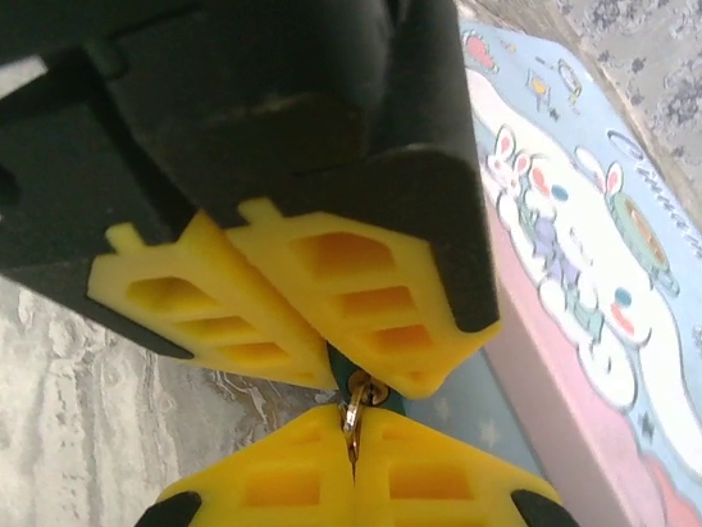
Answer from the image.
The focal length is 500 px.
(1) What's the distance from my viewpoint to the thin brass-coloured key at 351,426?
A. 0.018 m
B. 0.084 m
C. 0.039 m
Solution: B
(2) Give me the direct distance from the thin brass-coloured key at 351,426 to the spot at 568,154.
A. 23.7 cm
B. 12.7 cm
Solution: B
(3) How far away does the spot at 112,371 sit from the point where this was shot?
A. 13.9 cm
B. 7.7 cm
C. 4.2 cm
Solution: A
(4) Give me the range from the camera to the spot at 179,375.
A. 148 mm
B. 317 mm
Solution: A
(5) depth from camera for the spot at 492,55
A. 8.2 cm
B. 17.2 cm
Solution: B
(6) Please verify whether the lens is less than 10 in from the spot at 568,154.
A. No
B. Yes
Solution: B
